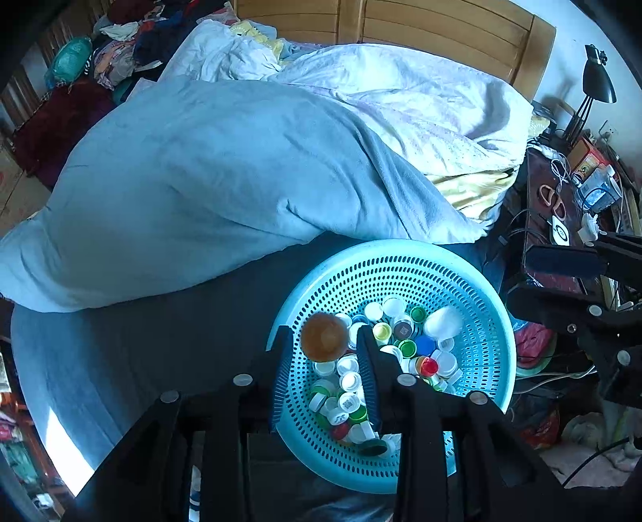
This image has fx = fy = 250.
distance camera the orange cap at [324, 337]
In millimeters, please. 113
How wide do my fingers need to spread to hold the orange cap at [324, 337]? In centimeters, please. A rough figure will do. 2
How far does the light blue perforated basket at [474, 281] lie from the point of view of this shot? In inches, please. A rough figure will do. 12
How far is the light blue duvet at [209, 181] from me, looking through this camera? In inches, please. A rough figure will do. 16
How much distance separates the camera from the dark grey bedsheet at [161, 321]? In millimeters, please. 412
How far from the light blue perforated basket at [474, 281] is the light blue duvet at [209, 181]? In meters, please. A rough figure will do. 0.49
